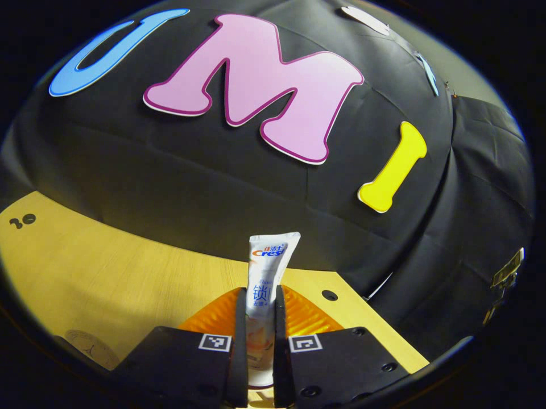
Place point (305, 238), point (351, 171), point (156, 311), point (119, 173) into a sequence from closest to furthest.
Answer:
1. point (156, 311)
2. point (119, 173)
3. point (351, 171)
4. point (305, 238)

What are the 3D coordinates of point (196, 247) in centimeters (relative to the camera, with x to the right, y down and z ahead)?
(-18.2, 11.8, 39.6)

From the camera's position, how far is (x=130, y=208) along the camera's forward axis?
12.14 inches

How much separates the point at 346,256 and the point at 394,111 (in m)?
0.514

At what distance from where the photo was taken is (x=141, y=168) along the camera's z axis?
0.897 feet

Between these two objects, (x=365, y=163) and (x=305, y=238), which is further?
(x=305, y=238)

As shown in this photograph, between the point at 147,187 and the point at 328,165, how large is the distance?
0.375m

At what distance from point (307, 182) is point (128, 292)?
0.425 meters

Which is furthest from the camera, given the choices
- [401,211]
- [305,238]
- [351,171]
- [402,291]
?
[402,291]

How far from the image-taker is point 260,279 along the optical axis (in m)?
0.122

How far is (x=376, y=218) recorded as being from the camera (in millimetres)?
487

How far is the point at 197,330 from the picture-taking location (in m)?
0.064

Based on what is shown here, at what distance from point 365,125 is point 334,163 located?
5.33 inches

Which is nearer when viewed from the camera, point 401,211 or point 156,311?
point 156,311

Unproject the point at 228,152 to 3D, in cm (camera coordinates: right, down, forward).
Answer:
(-7.9, -10.6, 30.6)

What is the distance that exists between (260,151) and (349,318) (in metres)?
0.494

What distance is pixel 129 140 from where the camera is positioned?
237 millimetres

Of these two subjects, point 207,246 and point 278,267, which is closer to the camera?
point 278,267

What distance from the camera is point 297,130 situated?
31.4 centimetres

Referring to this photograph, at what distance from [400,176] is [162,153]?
0.598m

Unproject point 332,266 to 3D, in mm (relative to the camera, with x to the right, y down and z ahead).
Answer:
(198, 231, 545)

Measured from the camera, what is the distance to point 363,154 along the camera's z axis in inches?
14.77

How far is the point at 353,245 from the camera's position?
0.515m
